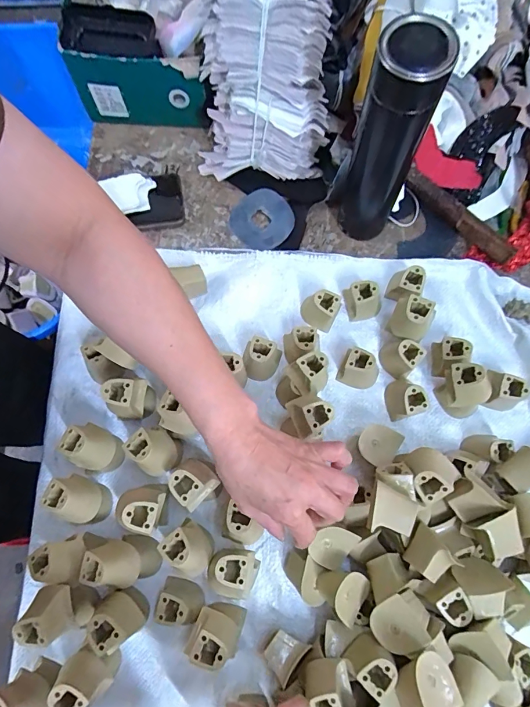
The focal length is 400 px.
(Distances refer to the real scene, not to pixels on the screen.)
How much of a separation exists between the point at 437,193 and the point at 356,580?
473 millimetres

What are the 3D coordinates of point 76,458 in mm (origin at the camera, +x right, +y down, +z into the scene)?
(-192, 109, 392)

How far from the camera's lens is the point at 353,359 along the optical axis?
460 millimetres

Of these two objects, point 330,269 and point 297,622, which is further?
point 330,269

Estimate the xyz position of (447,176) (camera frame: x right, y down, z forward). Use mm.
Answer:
(239, -227, 545)

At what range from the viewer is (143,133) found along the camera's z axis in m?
0.588

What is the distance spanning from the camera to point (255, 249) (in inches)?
20.61

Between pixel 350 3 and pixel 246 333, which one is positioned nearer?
pixel 246 333

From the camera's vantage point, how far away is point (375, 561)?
1.206 feet

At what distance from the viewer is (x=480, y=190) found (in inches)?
21.26

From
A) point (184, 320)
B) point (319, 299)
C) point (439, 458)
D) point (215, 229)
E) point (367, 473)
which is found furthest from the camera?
point (215, 229)

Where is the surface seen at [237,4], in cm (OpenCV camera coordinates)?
(-2.9, -34.8, 43.6)

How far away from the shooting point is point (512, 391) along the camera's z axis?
439 millimetres

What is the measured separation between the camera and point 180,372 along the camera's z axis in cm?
29.5

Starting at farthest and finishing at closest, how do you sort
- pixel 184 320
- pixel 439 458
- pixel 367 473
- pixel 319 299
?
1. pixel 319 299
2. pixel 367 473
3. pixel 439 458
4. pixel 184 320

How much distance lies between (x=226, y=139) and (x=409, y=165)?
0.774ft

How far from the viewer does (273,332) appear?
1.625 ft

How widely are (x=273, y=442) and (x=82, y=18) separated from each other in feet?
1.827

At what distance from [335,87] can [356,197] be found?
5.46 inches

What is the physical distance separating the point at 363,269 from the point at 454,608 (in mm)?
388

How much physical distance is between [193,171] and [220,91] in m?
0.107

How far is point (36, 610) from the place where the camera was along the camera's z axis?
32.9 centimetres

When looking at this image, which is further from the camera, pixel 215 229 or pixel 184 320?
pixel 215 229
